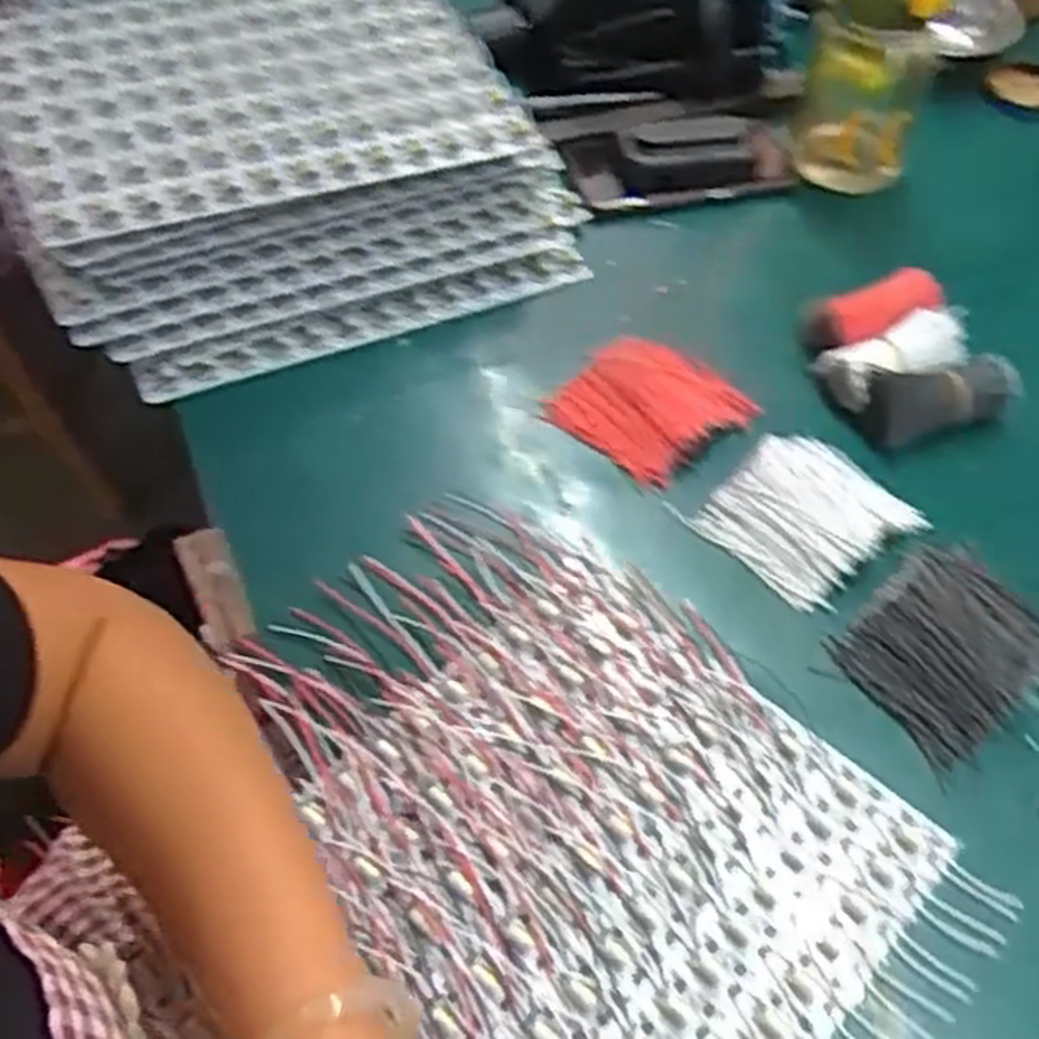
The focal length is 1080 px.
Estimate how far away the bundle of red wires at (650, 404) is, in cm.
65.5
